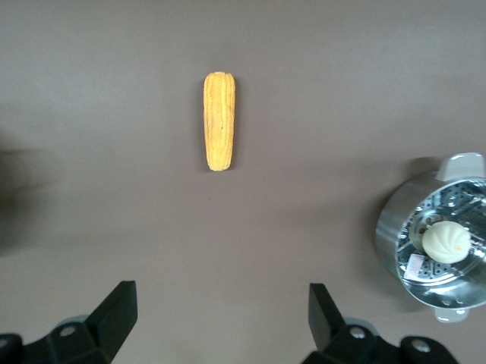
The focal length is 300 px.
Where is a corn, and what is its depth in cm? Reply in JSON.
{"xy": [220, 83], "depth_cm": 44.3}
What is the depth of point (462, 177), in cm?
47.1
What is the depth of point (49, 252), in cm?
53.9
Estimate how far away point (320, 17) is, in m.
0.469
